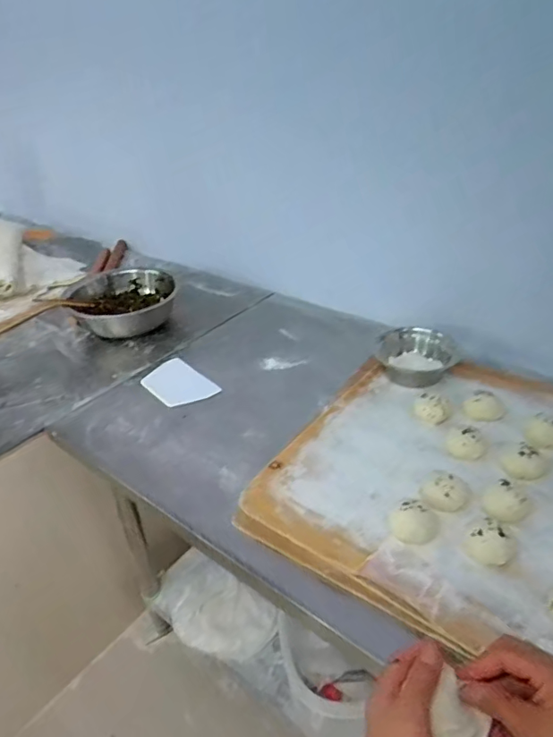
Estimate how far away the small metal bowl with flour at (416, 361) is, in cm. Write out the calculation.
Edges: (375, 355), (458, 355)
Physical size ≈ 18.2 cm
Size in the image = 458 - 375 = 83 px
Focal length ≈ 510 px
Depth = focal length · physical size / size in the image = 510 · 18.2 / 83 = 111.8 cm
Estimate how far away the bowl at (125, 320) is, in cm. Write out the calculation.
Edges: (69, 310), (177, 286)
Physical size ≈ 30.7 cm
Size in the image = √((177 - 69)² + (310 - 286)²) = 111 px
Depth = focal length · physical size / size in the image = 510 · 30.7 / 111 = 141.1 cm
